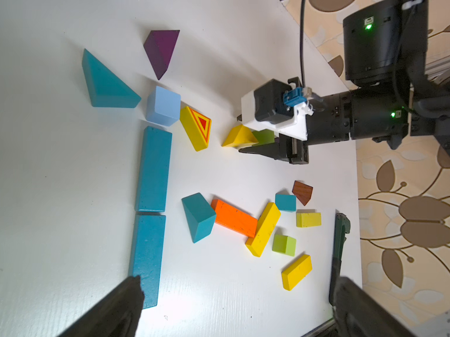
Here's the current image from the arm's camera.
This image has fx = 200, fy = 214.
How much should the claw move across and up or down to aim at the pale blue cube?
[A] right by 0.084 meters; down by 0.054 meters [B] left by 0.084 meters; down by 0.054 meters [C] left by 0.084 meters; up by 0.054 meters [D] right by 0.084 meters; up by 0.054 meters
[C] left by 0.084 meters; up by 0.054 meters
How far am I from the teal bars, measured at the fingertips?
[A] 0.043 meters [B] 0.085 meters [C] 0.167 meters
[C] 0.167 meters
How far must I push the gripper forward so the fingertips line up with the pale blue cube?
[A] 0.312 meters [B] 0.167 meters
[B] 0.167 meters
